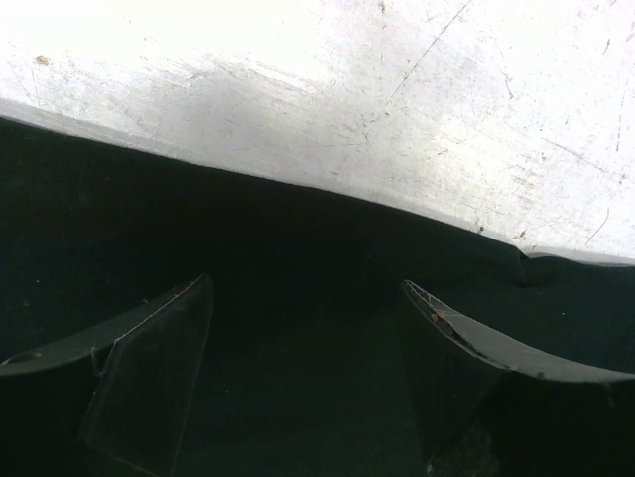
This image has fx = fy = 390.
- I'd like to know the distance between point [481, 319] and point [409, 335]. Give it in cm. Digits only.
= 9
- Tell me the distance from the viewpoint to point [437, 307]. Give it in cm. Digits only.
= 11
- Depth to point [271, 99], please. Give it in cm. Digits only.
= 14
